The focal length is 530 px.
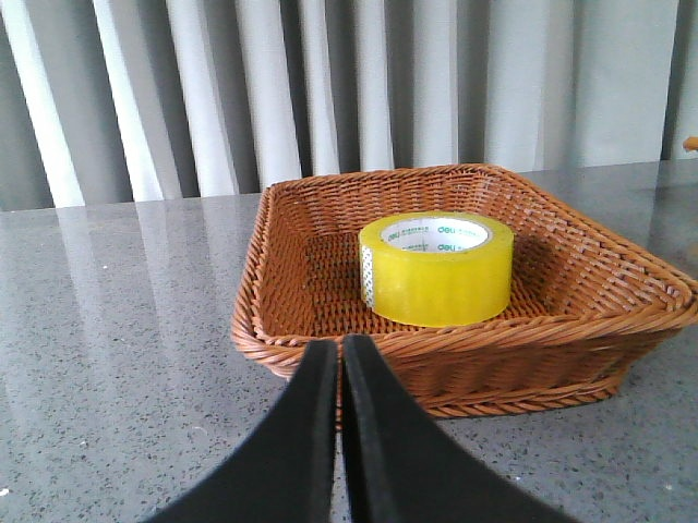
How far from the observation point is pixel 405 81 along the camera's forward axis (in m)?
0.73

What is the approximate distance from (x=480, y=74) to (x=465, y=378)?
0.56m

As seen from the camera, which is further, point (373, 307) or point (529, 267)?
point (529, 267)

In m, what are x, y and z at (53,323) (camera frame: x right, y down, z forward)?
(-0.232, 0.067, 0.424)

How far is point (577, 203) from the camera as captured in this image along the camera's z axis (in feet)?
2.07

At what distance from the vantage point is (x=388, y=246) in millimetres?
367

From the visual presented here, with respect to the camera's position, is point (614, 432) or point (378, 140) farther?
point (378, 140)

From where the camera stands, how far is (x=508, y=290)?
0.38 metres

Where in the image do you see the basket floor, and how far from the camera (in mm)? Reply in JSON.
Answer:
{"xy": [326, 308], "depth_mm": 392}

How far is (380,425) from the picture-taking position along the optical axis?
0.251ft

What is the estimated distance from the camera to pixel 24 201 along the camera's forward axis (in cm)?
76.3

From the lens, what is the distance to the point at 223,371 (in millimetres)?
345

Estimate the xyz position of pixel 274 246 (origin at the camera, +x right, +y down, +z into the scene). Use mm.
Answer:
(-56, 7, 393)

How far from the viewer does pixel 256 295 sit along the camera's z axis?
29.6cm

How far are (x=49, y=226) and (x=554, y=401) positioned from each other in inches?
24.46

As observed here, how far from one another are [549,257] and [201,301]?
277 millimetres

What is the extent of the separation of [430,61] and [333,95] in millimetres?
135

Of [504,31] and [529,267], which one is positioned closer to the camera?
[529,267]
